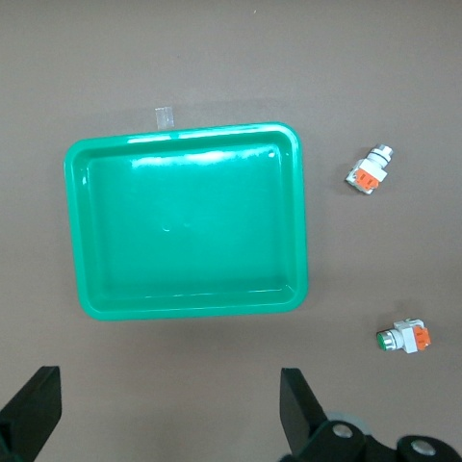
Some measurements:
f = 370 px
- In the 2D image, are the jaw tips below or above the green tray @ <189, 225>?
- below
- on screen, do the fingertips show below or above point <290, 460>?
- above
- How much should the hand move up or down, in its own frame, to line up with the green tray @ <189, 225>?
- 0.042 m up
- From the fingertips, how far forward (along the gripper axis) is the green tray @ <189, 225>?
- ~0.392 m
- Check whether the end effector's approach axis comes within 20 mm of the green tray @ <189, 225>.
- no
